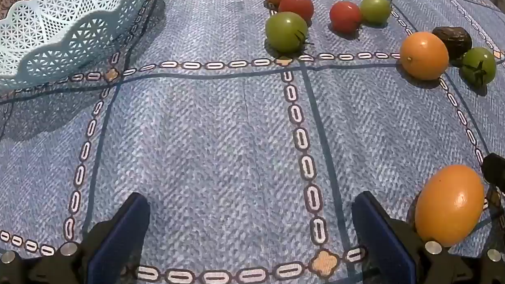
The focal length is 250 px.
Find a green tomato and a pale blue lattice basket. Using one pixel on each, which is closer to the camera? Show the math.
Green tomato: at (286, 29), depth ≈ 15.8 cm
Pale blue lattice basket: at (75, 33), depth ≈ 11.6 cm
Compare the depths: 11.6 < 15.8
Closer: pale blue lattice basket
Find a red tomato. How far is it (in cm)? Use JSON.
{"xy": [297, 3], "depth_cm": 17.9}
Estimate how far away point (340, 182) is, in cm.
11.6
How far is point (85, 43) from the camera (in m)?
0.131
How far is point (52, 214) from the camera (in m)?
0.104
